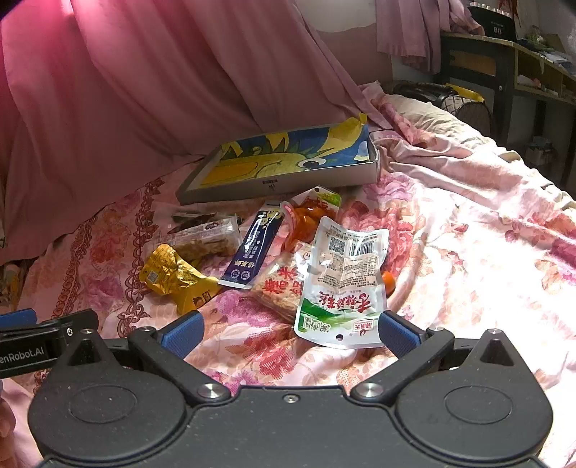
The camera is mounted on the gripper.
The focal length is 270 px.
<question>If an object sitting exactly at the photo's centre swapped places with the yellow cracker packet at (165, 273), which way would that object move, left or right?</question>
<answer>Left</answer>
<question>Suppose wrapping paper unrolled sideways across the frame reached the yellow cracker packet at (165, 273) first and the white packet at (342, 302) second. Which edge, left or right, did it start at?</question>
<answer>Left</answer>
